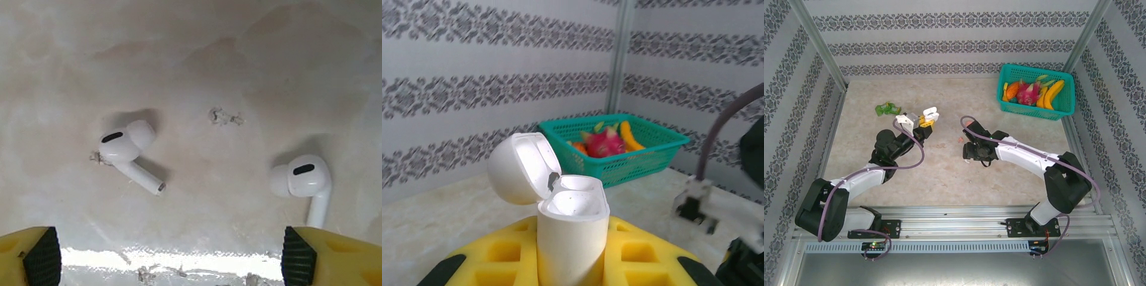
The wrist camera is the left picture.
[INFO] remaining TCP advance to the white earbud at (127, 152): 6.1cm
[INFO] the white earbud at (127, 152) left/right of gripper: left
